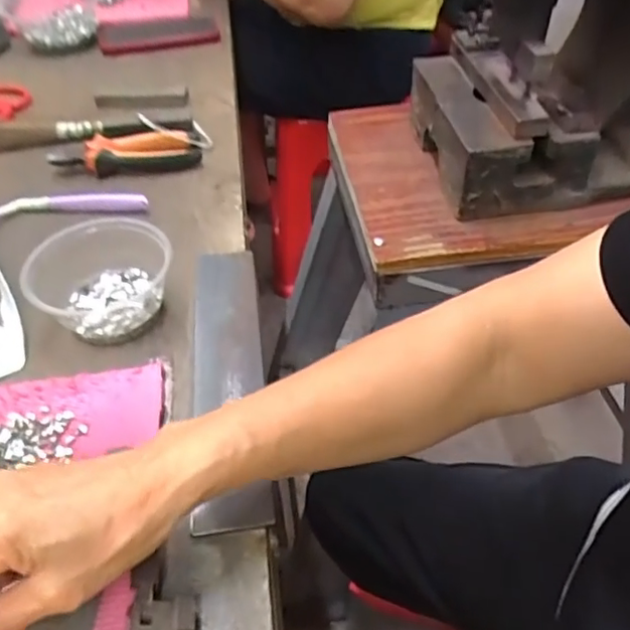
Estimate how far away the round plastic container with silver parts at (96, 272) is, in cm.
47.0
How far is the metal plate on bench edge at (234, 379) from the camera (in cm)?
43.4
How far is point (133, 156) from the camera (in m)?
0.611
